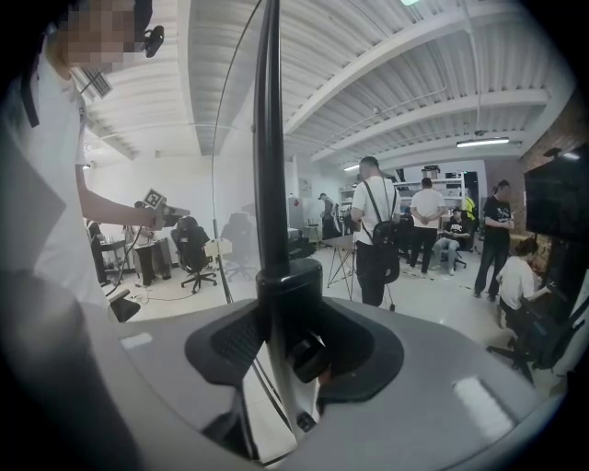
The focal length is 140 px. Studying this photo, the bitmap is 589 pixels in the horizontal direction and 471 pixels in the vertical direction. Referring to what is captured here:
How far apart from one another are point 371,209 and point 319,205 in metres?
3.279

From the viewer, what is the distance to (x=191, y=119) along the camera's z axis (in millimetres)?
1499

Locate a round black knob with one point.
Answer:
[308, 356]

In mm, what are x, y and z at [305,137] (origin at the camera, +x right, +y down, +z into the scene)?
(240, -2096, 2892)

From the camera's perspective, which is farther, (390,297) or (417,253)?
(417,253)

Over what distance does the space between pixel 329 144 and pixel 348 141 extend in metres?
0.561

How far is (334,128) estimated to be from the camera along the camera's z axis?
248.1 centimetres

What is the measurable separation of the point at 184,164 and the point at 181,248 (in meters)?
2.363

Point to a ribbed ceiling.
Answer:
(368, 74)

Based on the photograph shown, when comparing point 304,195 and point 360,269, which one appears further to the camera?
point 304,195

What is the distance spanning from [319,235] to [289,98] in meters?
3.446

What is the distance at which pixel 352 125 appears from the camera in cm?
231.5

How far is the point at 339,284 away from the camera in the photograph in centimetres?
203.4

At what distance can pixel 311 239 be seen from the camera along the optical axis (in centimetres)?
407.7

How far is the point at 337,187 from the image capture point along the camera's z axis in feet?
15.589

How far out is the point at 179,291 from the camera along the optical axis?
1.790 meters

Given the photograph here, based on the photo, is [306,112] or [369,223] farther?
[306,112]

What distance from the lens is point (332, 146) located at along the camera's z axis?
10.691ft

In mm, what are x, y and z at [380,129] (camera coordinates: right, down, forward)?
(1652, -1911, 2106)
